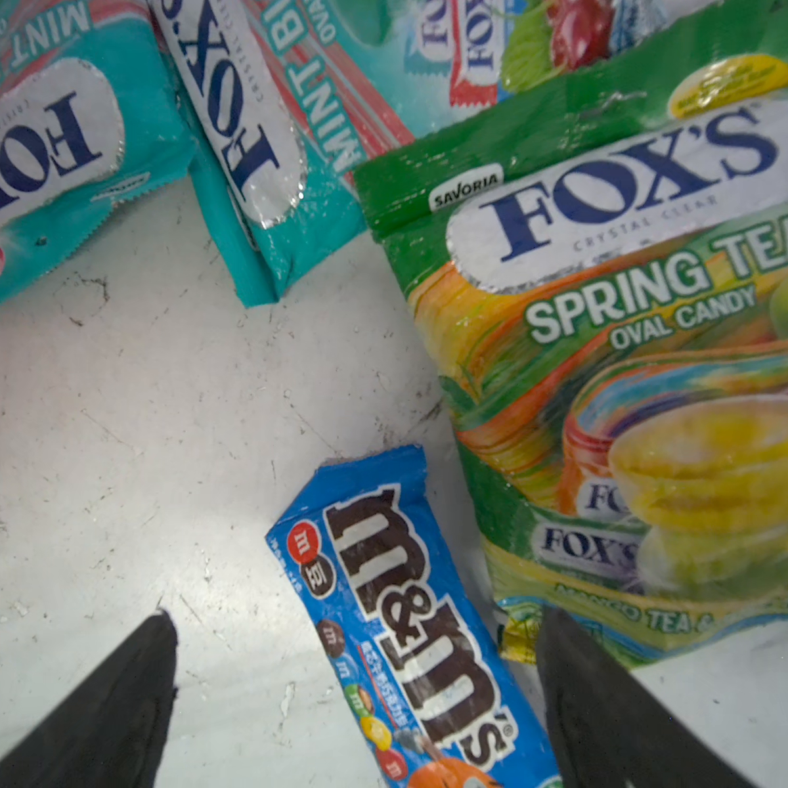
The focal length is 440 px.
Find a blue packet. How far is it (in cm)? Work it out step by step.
Location: (443, 712)
Endpoints: (336, 673), (476, 612)
Span in pixels = √((476 - 336)² + (673 - 612)²) = 153 px
Real span ≈ 4.8 cm
Depth = focal length · real span / span in pixels = 440 · 4.8 / 153 = 13.8 cm
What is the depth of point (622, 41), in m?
0.123
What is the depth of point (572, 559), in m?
0.122
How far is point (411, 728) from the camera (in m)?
0.134
